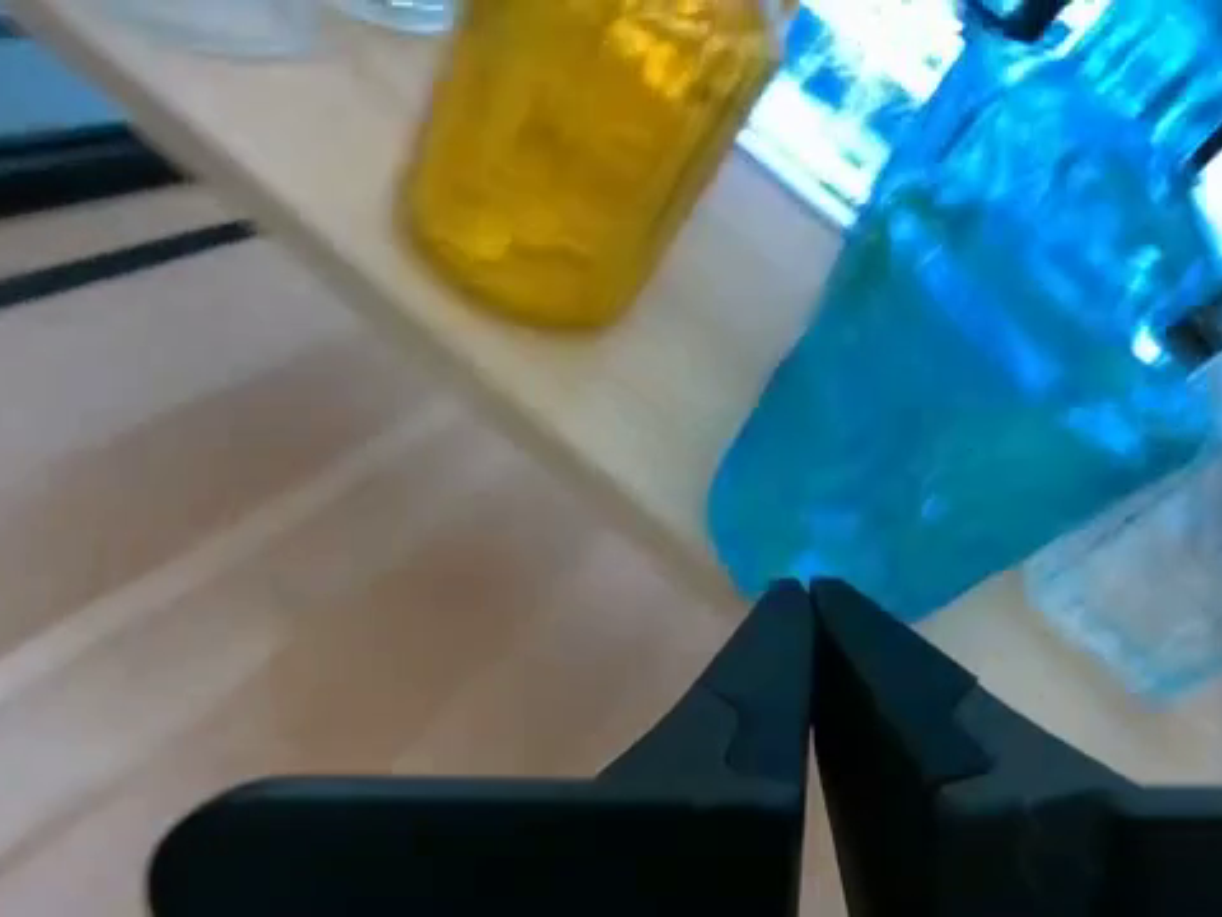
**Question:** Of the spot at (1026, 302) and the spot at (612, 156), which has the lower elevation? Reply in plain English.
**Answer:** It's the spot at (612, 156).

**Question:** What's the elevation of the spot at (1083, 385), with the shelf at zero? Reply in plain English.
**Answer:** Its height is 2.9 inches.

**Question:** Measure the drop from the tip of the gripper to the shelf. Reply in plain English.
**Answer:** The drop is 1.7 inches.

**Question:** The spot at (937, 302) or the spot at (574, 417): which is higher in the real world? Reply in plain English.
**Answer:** It's the spot at (937, 302).

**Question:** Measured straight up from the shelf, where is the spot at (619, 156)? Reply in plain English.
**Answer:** It's 1.8 inches up.

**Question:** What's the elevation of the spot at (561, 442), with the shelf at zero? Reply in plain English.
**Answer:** Its height is 0.0 inches.

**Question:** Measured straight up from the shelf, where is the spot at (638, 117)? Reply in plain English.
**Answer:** It's 2.2 inches up.

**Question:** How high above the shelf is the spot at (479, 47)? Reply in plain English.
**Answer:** Its height is 2.0 inches.

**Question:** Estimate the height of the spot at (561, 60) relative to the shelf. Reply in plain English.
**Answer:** Its height is 2.3 inches.

